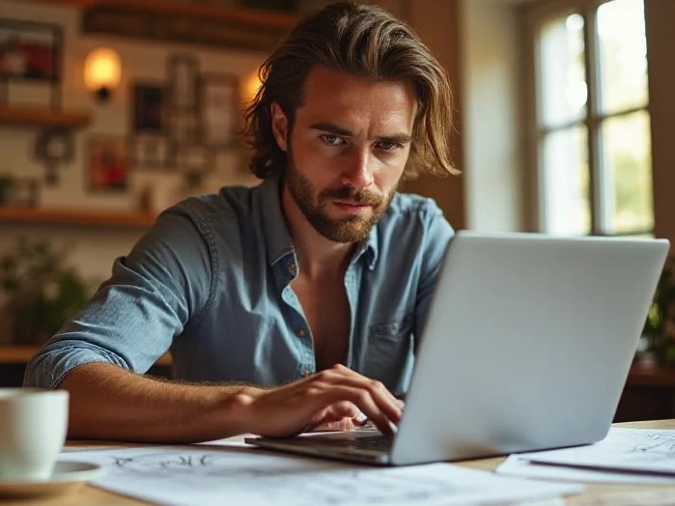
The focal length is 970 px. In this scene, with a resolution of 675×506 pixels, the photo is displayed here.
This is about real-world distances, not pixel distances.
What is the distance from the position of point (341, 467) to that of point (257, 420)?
195 millimetres

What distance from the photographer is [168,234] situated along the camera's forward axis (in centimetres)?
161

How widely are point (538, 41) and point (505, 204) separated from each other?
0.70 metres

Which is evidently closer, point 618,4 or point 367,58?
point 367,58

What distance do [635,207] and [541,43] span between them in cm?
92

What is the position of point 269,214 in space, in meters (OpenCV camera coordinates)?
(-0.12, -0.07, 1.75)

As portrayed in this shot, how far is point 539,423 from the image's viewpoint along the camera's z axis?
1.03 metres

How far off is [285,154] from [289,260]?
0.34 meters

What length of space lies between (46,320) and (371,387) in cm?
349

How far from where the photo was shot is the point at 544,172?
4.08 metres

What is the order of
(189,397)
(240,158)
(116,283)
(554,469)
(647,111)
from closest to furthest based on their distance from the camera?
(554,469), (189,397), (116,283), (647,111), (240,158)

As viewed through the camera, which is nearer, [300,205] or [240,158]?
[300,205]

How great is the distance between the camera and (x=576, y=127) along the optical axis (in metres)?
3.88

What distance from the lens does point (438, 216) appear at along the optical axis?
192 centimetres

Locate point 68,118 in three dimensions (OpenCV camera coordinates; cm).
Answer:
(-126, -63, 452)

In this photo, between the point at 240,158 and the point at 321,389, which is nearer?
the point at 321,389

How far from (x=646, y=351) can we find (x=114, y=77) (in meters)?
2.90

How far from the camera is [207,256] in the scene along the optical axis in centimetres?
163

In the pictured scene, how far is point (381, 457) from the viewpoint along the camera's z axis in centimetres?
92

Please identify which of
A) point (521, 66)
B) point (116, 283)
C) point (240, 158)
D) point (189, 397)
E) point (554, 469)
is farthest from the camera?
point (240, 158)

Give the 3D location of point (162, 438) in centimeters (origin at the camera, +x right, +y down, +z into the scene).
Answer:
(-20, 22, 113)

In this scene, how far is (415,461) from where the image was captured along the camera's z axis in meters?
0.93

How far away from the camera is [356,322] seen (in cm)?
175
